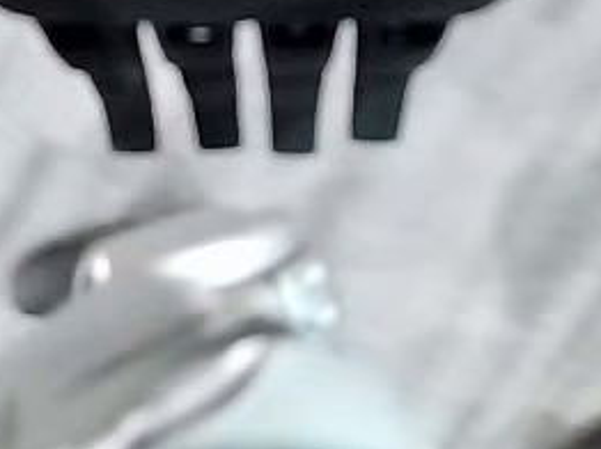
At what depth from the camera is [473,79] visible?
0.592 meters

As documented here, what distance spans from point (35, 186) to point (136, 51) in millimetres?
520

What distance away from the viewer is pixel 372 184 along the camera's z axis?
60.2cm

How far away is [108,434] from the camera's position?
14.3 centimetres

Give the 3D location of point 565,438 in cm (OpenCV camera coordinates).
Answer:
(23.1, 18.5, 63.6)

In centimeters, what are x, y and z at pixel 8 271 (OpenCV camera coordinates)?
(-25.8, 4.0, 60.8)

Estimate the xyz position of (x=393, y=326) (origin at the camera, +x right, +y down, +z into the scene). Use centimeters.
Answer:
(8.1, 8.8, 62.2)

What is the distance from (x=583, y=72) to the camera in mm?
591

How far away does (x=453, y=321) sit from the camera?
621mm

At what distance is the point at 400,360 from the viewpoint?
0.626 m

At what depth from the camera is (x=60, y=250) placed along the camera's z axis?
0.457 metres

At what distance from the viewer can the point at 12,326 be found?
0.614 meters

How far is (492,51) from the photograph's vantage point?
588mm
